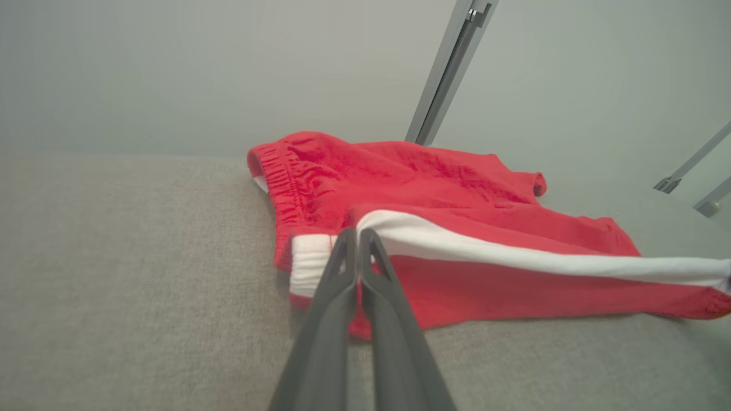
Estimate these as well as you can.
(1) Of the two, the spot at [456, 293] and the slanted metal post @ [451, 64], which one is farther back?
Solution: the slanted metal post @ [451, 64]
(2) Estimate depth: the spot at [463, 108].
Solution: 59.8 cm
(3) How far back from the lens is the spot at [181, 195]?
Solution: 18.5 cm
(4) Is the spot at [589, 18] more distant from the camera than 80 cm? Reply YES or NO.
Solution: NO
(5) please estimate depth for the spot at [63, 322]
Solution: 11.0 cm
